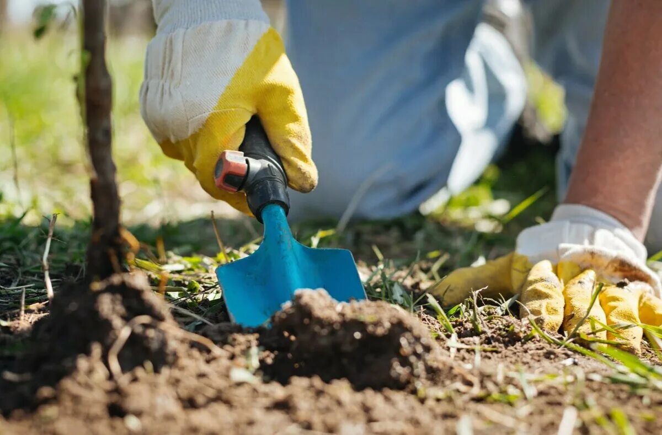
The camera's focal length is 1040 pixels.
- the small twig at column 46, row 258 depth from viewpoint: 23.3in
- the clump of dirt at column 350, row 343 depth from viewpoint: 20.9in
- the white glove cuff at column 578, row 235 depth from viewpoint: 27.1in
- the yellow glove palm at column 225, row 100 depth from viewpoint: 25.2in
